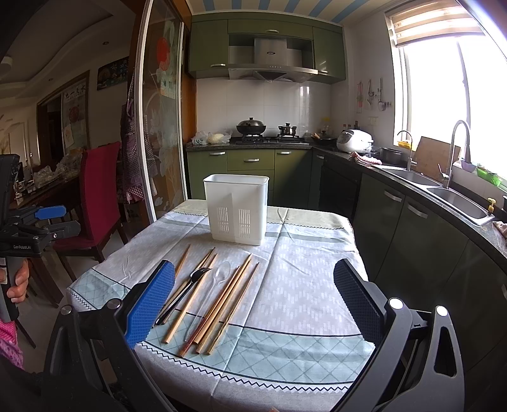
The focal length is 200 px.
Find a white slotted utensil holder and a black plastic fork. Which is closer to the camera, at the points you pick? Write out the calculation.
White slotted utensil holder: pixel (236, 208), depth: about 43.1 cm
Black plastic fork: pixel (185, 293), depth: about 31.7 cm
Compare the depths: 31.7 < 43.1
Closer to the camera: black plastic fork
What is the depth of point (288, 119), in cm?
219.9
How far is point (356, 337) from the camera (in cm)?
22.2
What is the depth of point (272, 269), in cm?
38.1
